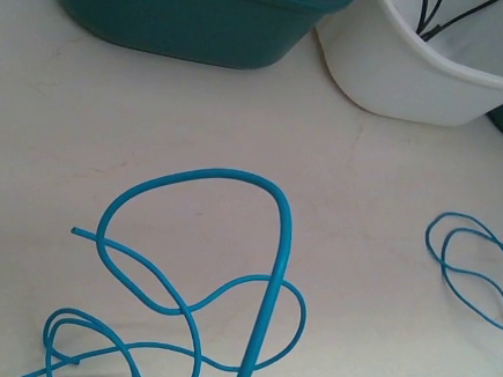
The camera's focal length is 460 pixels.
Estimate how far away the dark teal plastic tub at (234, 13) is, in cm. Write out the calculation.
Actual span ≈ 12.6 cm
Opposite edges: (68, 13), (327, 13)
Apparent span = 327 - 68 = 259 px
Depth = focal length * actual span / apparent span = 460 * 12.6 / 259 = 22.4 cm
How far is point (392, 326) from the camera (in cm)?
24.5
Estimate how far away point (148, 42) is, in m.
0.229
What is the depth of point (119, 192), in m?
0.205
